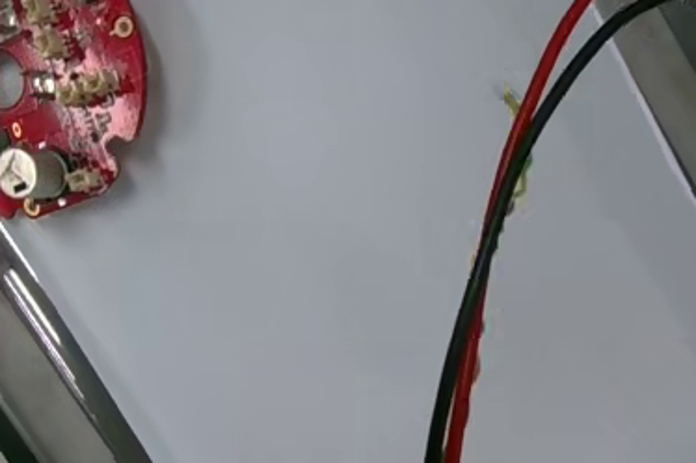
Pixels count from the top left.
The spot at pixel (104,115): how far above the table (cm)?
approximately 1.7 cm

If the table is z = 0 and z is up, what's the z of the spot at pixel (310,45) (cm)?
approximately 0.0 cm

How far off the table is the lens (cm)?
approximately 25.3 cm

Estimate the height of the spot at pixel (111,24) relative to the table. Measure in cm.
approximately 1.9 cm

